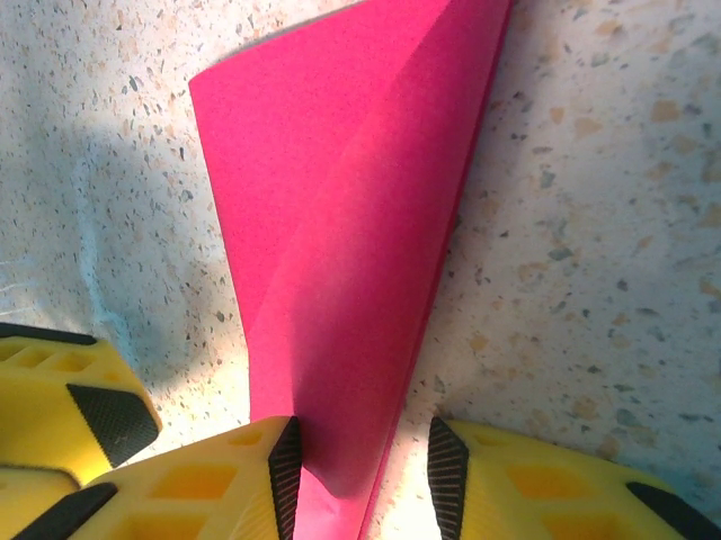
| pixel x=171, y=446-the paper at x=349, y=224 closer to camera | The paper at x=349, y=224 |
